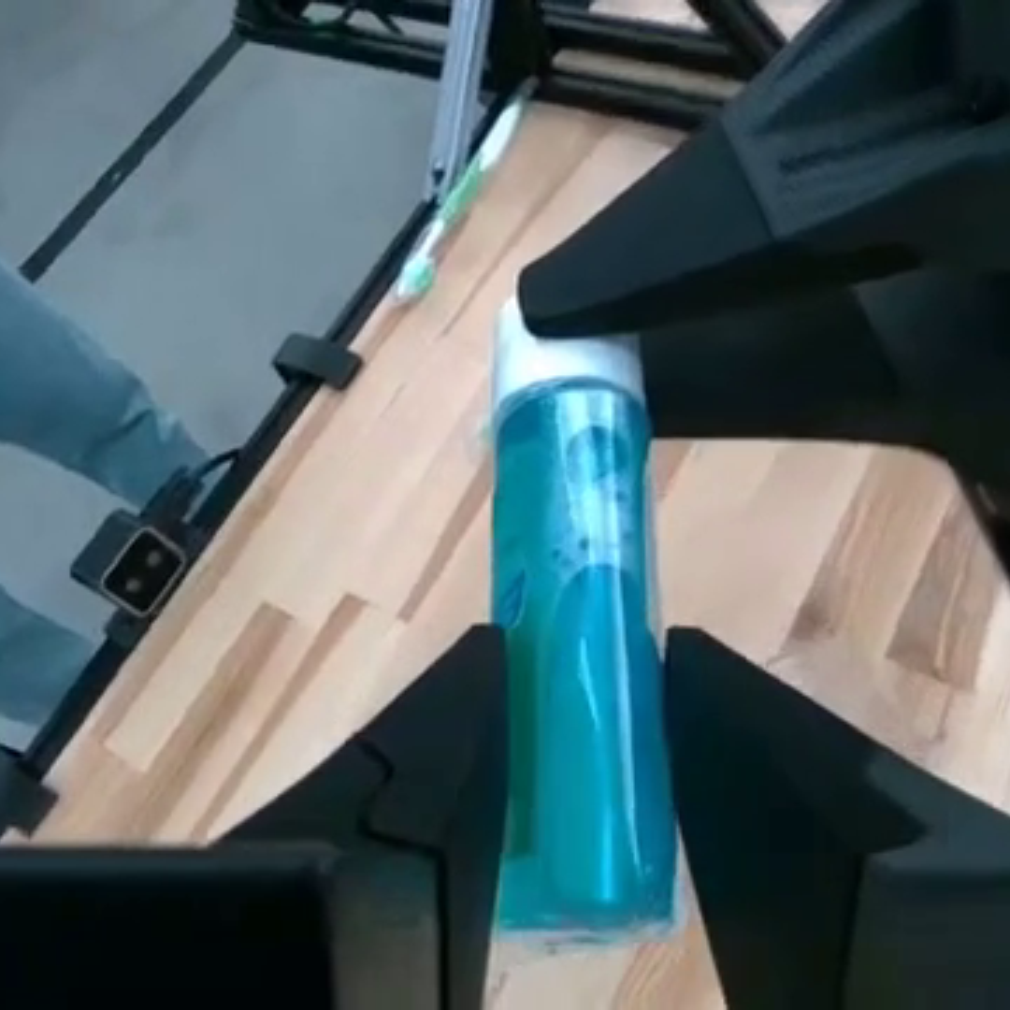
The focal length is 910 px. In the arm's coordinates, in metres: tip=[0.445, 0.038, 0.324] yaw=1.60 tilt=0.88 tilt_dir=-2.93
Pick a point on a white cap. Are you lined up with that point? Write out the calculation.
White cap: pixel (534, 360)
Where the gripper would land if it went straight down: (588, 662)
Offset right in the image ≈ -0.005 m
Offset up in the image ≈ 0.043 m
Image right, in the arm's axes = (cos(yaw), sin(yaw)) = (cos(1.60), sin(1.60)) = (-0.029, 1.000)
Image up, in the arm's axes = (-sin(yaw), cos(yaw)) = (-1.000, -0.029)
Move = offset right × image right + offset up × image up = -0.005 × (-0.029, 1.000) + 0.043 × (-1.000, -0.029) = (-0.043, -0.006) m
New position = tip + move = (0.445, 0.038) + (-0.043, -0.006) = (0.402, 0.032) m
Length of the move = √((-0.043)² + (-0.006)²) = 0.043 m
Lined up (within 0.02 m)? 0.043 ≥ 0.02, so no
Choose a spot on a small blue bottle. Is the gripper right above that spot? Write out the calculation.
Small blue bottle: pixel (590, 800)
Where the gripper would land if it went straight down: (588, 662)
Offset right in the image ≈ 0.000 m
Offset up in the image ≈ -0.018 m
Image right, in the arm's axes = (cos(yaw), sin(yaw)) = (cos(1.60), sin(1.60)) = (-0.029, 1.000)
Image up, in the arm's axes = (-sin(yaw), cos(yaw)) = (-1.000, -0.029)
Move = offset right × image right + offset up × image up = 0.000 × (-0.029, 1.000) + (-0.018) × (-1.000, -0.029) = (0.018, 0.001) m
New position = tip + move = (0.445, 0.038) + (0.018, 0.001) = (0.463, 0.039) m
Length of the move = √(0.018² + 0.001²) = 0.018 m
Lined up (within 0.02 m)? 0.018 < 0.02, so yes
